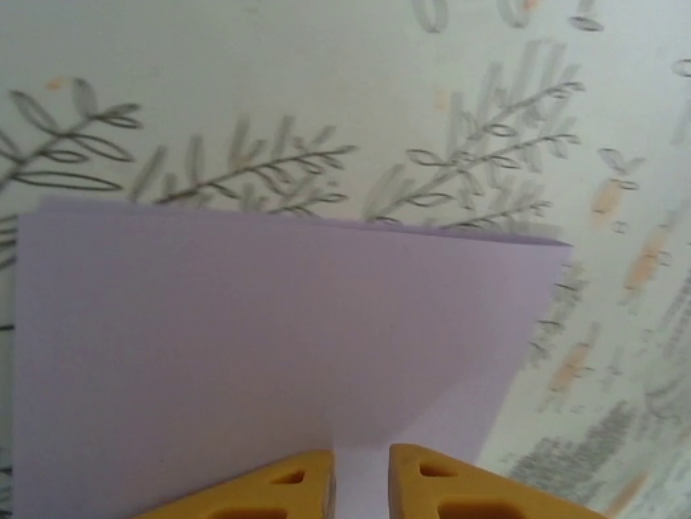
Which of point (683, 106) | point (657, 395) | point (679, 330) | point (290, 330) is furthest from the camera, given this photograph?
point (657, 395)

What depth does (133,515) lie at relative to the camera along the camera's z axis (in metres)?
0.07

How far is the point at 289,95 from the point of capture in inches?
2.41

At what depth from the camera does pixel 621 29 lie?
0.299ft

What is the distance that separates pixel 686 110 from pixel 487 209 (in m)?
0.06

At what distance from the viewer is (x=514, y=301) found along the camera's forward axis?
110 mm

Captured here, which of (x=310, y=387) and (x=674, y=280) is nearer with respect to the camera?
(x=310, y=387)

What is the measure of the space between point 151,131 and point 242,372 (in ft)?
0.12

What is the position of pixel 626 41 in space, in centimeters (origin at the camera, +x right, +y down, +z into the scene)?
(5.1, -3.9, 9.4)

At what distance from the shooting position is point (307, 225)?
0.231 ft

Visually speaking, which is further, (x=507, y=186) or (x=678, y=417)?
(x=678, y=417)

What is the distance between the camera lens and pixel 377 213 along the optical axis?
0.255 feet

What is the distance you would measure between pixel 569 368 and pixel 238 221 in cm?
12.0

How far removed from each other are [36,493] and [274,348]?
35 millimetres

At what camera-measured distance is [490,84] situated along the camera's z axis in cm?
7.9

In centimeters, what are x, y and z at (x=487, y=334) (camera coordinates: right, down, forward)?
(3.0, 1.6, 10.9)

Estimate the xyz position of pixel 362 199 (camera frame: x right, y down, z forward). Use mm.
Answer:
(2, -9, 75)

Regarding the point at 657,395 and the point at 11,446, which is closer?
the point at 11,446

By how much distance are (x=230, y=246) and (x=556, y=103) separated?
6.2cm

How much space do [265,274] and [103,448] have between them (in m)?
0.03

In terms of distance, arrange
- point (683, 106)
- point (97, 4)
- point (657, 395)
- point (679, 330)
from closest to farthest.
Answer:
point (97, 4) < point (683, 106) < point (679, 330) < point (657, 395)

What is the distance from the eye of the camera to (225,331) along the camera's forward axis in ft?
0.23

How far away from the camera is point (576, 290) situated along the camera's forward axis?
0.417 ft
